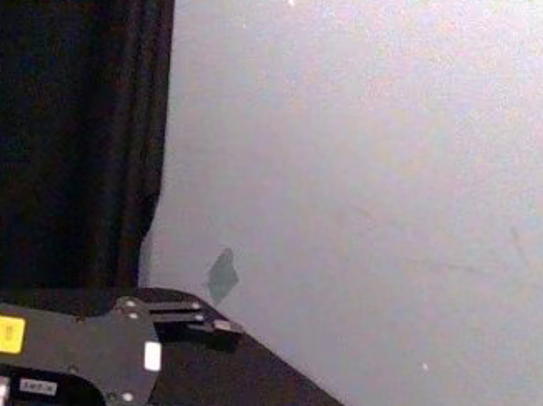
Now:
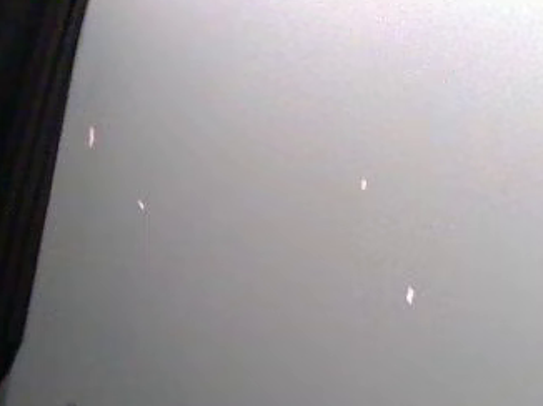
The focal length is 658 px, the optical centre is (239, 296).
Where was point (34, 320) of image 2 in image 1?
[171, 165]
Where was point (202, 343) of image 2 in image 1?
[390, 151]
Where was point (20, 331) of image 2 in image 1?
[157, 181]
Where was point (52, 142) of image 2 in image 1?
out of view
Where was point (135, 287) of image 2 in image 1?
[292, 101]
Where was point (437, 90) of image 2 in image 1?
out of view
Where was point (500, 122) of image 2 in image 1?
out of view
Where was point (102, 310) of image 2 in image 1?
[252, 138]
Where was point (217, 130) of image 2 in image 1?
out of view
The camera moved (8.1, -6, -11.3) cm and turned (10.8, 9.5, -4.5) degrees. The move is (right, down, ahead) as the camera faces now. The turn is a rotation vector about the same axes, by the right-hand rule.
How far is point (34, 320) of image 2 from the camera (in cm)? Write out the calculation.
In image 1: (171, 165)
Lens distortion: small
Corrected for the turn = (171, 165) rotated by (-10.8, -9.5, 4.5) degrees = (66, 280)
Shift in y = 280 − 320 = -40 px
Pixels from centre = 280 − 296 = -16 px
Depth = (focal length × move down − pixels from centre × move ahead) / shift = (658 × (-6) − (-16) × (-11.3)) / (-40) = (-3948 − 180.8) / (-40) = -4128.8 / (-40) = 103.2 cm
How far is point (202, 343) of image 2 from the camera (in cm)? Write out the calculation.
In image 1: (390, 151)
Lens distortion: small
Corrected for the turn = (390, 151) rotated by (-10.8, -9.5, 4.5) degrees = (282, 287)
Shift in x = 282 − 202 = 80 px
Pixels from centre = 282 − 239 = 43 px
Depth = (focal length × move right − pixels from centre × move ahead) / shift = (658 × 8.1 − 43 × (-11.3)) / 80 = (5329.8 − (-485.9)) / 80 = 5815.7 / 80 = 72.7 cm
